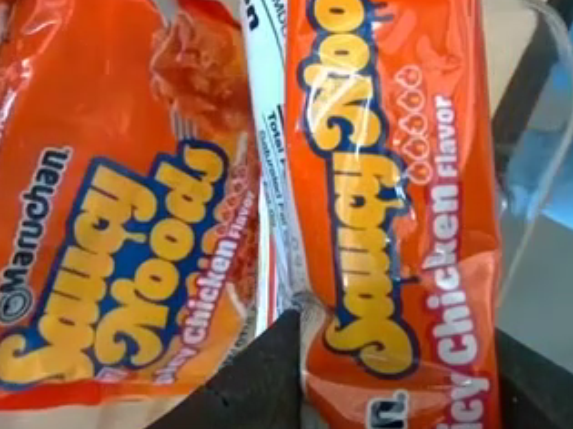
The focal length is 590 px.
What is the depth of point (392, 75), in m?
0.080
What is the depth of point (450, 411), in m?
0.077
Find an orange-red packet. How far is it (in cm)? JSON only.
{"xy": [386, 173], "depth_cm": 8.0}
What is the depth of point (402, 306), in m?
0.079
